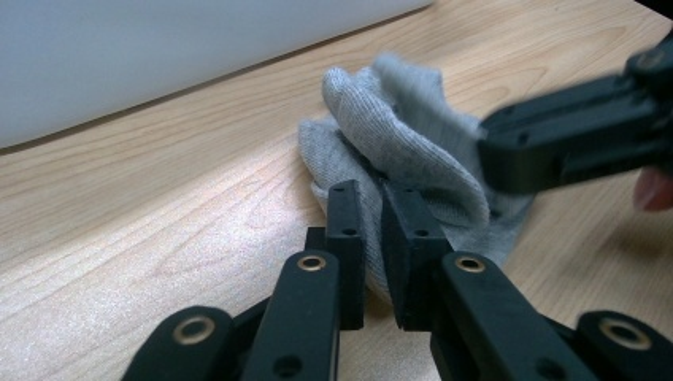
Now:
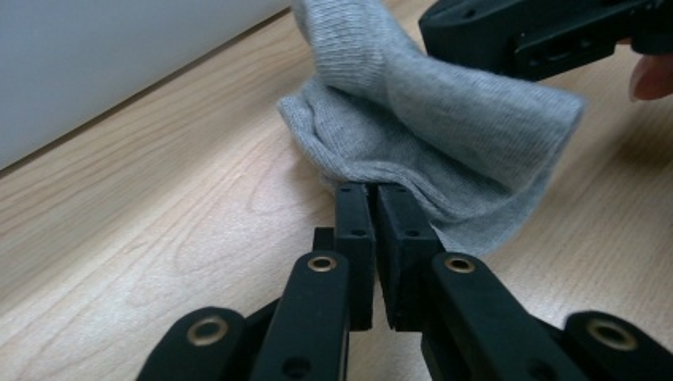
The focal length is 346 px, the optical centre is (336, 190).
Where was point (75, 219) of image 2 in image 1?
[196, 155]
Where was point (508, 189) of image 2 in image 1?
on the gripper
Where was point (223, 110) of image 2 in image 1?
[315, 93]
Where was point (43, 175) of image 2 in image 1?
[166, 117]
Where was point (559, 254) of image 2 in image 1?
[587, 239]
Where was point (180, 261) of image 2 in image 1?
[288, 199]
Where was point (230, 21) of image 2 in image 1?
[326, 26]
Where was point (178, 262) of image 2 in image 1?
[287, 200]
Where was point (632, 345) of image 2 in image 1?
on the gripper
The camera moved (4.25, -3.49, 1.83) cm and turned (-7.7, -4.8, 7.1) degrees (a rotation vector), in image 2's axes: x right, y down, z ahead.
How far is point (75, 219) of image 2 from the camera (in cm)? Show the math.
Same point in image 1: (196, 155)
Lens distortion: small
Without the rotation = (196, 155) rotated by (7.7, 4.8, -7.1) degrees = (220, 125)
Disparity in x = 220 − 75 = 145 px
Pixels from centre = 220 − 336 = -116 px
Depth = (focal length × move right − pixels from centre × move ahead) ÷ disparity = (346 × 4.25 − (-116) × 1.83) ÷ 145 = (1470.5 − (-212.28)) ÷ 145 = 1682.78 ÷ 145 = 11.6 cm
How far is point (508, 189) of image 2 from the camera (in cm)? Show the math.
Same point in image 1: it moves with the camera, so can't triangulate
Estimated depth ≈ 8.4 cm
